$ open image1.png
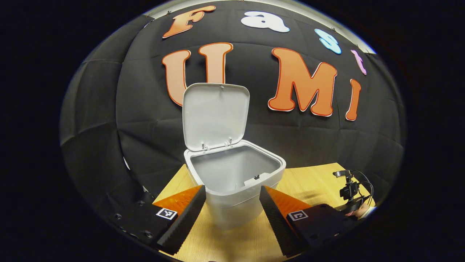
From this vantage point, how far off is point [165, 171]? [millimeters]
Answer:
592 mm
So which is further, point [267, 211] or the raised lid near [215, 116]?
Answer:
The raised lid near [215, 116]
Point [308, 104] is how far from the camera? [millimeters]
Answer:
417 mm
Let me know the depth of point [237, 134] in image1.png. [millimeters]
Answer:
389 mm
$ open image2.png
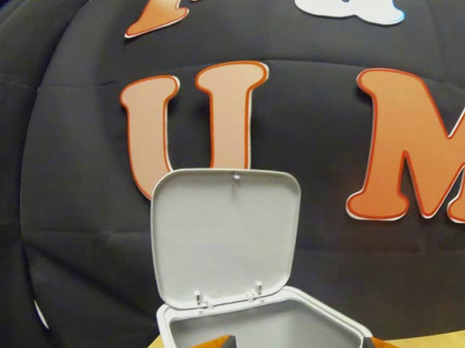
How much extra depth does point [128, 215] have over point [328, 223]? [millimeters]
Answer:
92 mm
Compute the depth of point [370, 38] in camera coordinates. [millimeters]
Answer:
417 mm
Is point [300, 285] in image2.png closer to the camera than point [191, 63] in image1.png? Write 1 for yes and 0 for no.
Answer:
0
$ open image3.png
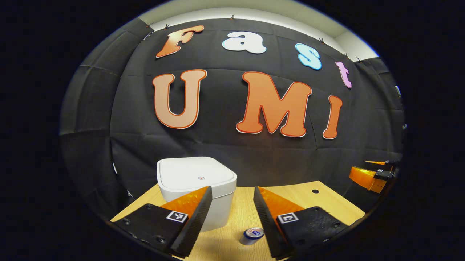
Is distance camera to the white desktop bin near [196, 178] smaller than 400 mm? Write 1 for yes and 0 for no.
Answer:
1
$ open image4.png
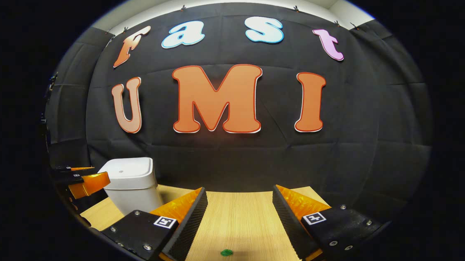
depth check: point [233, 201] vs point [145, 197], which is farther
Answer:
Point [233, 201]
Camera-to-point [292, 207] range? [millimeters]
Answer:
89 mm
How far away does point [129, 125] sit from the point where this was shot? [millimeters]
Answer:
526 mm
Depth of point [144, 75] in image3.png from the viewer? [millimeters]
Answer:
433 mm
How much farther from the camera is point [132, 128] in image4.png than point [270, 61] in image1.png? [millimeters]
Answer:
178 mm
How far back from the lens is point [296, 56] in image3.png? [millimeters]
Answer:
445 mm
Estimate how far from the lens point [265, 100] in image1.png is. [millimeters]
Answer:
427 mm
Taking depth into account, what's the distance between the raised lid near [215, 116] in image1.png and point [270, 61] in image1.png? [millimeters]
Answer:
327 mm
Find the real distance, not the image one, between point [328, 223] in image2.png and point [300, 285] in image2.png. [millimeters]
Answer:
158 mm
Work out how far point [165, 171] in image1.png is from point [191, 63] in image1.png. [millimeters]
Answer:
668 mm
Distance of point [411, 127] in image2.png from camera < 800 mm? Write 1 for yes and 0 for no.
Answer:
1
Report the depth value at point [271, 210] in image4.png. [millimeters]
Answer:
444 mm
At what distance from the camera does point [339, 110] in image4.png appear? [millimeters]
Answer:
488 mm
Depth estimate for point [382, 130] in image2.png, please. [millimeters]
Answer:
402 mm
